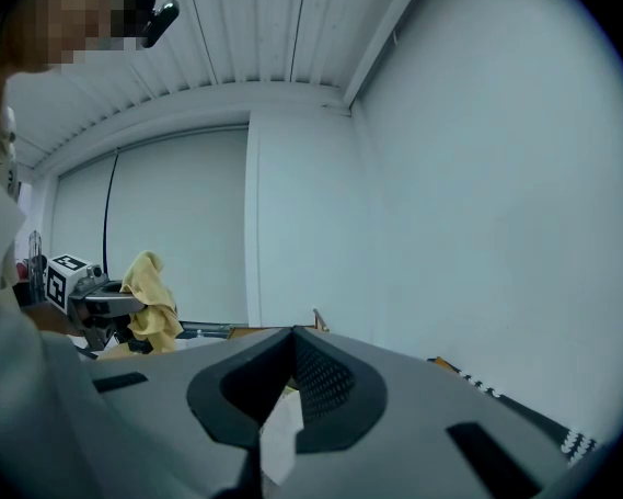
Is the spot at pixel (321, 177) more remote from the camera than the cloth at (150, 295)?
yes
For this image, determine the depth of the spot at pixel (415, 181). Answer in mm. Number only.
918
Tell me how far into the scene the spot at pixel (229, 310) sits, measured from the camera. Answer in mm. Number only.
1340
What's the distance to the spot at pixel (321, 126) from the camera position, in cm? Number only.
139.2
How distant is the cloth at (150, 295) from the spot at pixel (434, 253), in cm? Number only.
112.7
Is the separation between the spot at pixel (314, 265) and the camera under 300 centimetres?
yes
